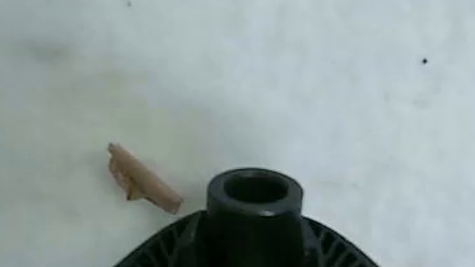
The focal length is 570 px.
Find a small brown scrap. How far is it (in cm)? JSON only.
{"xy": [144, 179], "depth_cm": 13.9}
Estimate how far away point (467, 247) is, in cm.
14.6
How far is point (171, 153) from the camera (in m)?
0.138
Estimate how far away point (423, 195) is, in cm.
14.3
